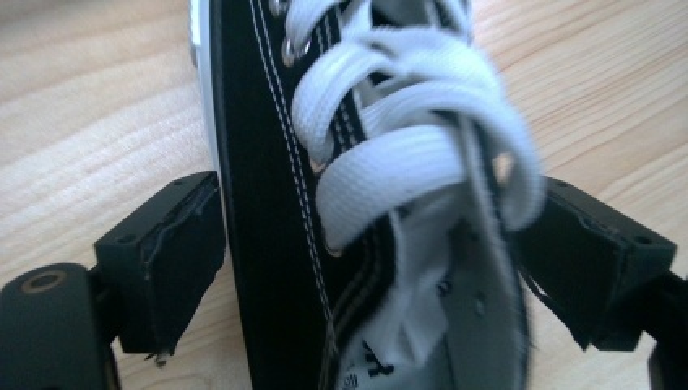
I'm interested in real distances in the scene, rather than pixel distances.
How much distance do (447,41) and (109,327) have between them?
0.083m

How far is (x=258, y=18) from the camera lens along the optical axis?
0.086 metres

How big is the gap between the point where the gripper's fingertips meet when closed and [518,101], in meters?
0.088

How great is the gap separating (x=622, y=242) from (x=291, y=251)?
0.210ft

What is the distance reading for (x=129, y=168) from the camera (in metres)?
0.124

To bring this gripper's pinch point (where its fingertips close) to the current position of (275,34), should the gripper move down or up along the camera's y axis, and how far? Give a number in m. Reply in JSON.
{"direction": "up", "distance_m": 0.034}

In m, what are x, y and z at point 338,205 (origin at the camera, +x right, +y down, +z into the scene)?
(-0.001, 0.002, 0.057)

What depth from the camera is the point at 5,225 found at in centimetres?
11.7

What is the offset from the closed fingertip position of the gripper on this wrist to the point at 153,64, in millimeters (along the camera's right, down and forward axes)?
(-74, -43, 19)

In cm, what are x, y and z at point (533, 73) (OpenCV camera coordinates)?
(8.1, -5.2, 15.1)

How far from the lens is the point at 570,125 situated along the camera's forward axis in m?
0.153

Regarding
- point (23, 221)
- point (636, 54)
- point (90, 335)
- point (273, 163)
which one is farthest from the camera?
point (636, 54)

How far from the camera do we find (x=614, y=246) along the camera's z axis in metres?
0.064

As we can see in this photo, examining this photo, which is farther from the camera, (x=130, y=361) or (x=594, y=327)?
(x=130, y=361)

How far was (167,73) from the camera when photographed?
0.127m

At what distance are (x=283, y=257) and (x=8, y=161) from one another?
0.360 ft

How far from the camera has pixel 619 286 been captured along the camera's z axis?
0.214 ft

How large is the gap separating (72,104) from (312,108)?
0.107m

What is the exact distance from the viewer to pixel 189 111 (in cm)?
12.8

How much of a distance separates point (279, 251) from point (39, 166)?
0.101m

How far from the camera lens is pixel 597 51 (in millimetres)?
156

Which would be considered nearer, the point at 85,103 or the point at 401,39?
the point at 401,39

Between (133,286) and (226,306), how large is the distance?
0.217ft

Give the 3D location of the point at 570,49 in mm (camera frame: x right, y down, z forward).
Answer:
(100, -64, 154)

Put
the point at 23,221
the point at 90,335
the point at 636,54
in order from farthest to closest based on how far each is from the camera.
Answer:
the point at 636,54 → the point at 23,221 → the point at 90,335

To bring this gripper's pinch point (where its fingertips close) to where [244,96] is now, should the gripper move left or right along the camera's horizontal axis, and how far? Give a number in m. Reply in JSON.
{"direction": "left", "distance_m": 0.028}

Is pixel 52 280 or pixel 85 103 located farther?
pixel 85 103
